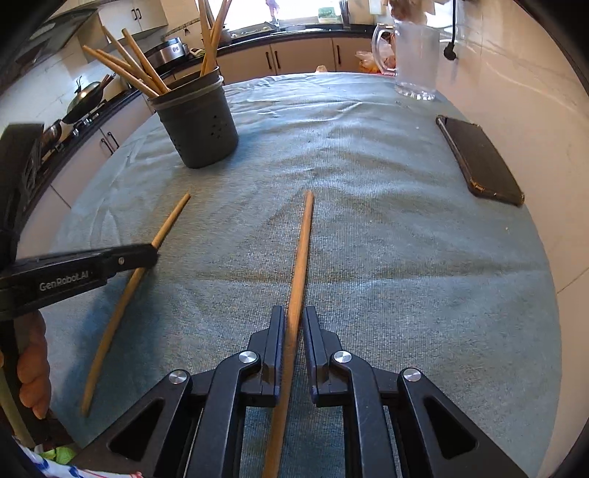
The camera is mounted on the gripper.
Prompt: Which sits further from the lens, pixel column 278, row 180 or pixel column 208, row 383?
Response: That would be pixel column 278, row 180.

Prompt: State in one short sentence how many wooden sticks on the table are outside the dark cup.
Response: There are two wooden sticks outside the cup.

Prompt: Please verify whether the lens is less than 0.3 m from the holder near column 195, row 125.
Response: yes

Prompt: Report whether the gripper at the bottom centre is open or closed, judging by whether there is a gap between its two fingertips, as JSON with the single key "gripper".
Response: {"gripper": "open"}

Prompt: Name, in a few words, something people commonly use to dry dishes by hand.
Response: A tea towel

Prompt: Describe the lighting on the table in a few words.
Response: Bright enough, soft daylight

